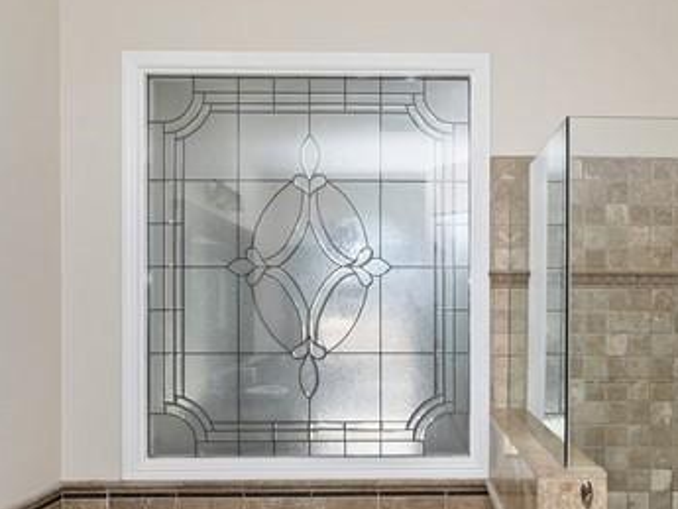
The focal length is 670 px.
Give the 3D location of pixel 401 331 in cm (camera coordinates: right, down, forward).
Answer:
(25, 30, 261)

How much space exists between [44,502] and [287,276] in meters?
1.20

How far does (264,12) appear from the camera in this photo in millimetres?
2690

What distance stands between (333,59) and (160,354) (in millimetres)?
1323

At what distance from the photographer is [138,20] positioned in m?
2.74

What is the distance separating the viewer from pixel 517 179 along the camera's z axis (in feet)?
8.30

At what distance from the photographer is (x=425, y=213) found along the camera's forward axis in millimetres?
2624

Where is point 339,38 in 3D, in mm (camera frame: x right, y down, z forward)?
(12, -821, 2651)

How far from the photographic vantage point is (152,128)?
277 centimetres

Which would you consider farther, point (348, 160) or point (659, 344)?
point (348, 160)

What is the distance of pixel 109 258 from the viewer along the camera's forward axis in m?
2.70

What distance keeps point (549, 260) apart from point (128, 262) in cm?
159

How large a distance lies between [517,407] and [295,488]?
0.90 metres

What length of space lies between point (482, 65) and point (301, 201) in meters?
0.87

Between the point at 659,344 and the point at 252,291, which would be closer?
the point at 659,344

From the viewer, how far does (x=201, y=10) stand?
2716 millimetres

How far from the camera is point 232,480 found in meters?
2.58

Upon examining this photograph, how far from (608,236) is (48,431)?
83.9 inches

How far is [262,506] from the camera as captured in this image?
2.55m

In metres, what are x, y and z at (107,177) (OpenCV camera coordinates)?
(-0.87, -0.28, 2.72)
